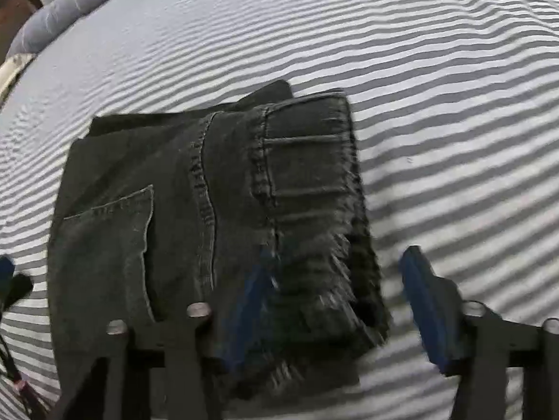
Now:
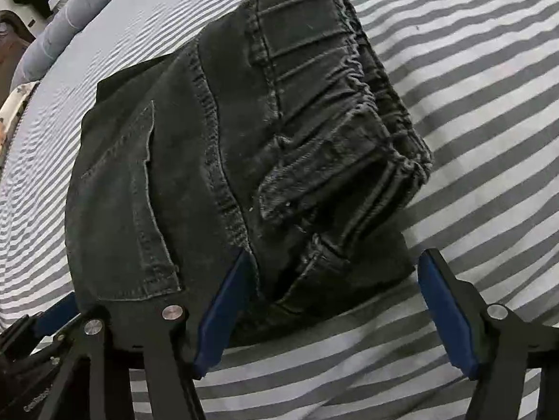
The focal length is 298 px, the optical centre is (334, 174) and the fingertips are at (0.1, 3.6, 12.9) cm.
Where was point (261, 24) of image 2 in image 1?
[266, 154]
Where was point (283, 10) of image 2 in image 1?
[289, 146]
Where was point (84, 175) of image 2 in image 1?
[67, 218]
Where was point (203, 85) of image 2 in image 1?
[204, 195]
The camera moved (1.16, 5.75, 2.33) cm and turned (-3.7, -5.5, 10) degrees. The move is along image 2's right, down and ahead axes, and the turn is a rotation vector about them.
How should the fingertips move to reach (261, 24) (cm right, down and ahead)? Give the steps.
Match in image 1: (266, 154)
Lens distortion: too large to triangulate
Depth by eye ~ 13.0 cm
Right of the camera ~ -3.6 cm
Down from the camera ~ -7.4 cm
From the fingertips = (right, down, depth) - fingertips = (-3.6, -7.4, 13.0) - (0.1, 3.6, 12.9) = (-3.7, -11.0, 0.1) cm
Between the fingers? no
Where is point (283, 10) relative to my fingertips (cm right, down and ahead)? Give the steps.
Match in image 1: (289, 146)
Lens distortion: too large to triangulate
Depth by eye ~ 12.6 cm
Right of the camera ~ -2.5 cm
Down from the camera ~ -7.9 cm
From the fingertips = (right, down, depth) - fingertips = (-2.5, -7.9, 12.6) - (0.1, 3.6, 12.9) = (-2.6, -11.5, -0.3) cm
Between the fingers? no
